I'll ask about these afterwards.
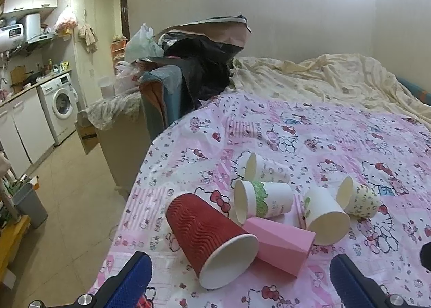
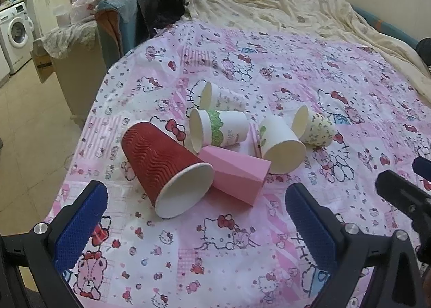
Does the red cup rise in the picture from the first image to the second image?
yes

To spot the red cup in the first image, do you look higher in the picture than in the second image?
no

